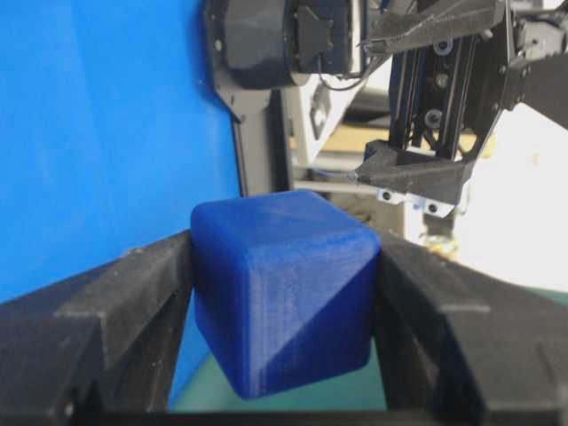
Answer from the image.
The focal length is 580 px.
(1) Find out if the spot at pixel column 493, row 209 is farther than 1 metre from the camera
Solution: Yes
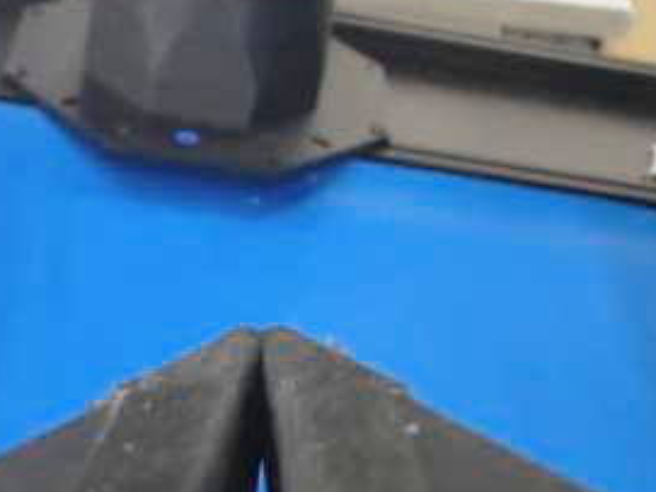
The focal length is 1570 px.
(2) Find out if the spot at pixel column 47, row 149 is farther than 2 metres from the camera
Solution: No
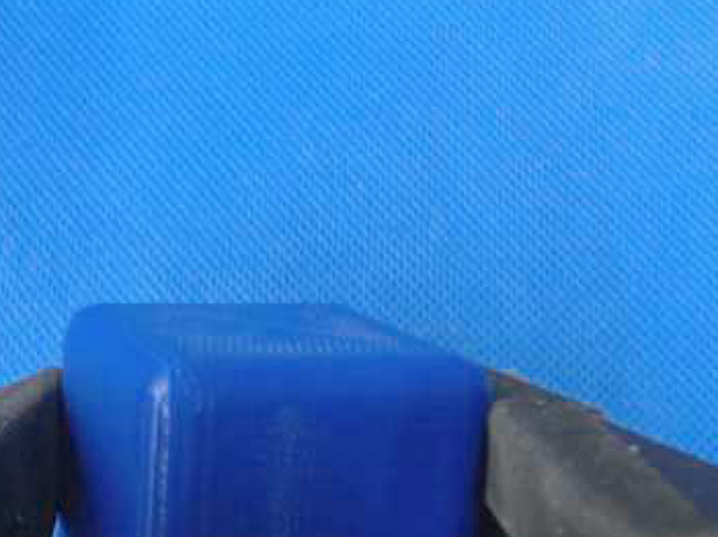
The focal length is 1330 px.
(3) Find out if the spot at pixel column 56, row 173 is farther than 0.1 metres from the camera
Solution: Yes
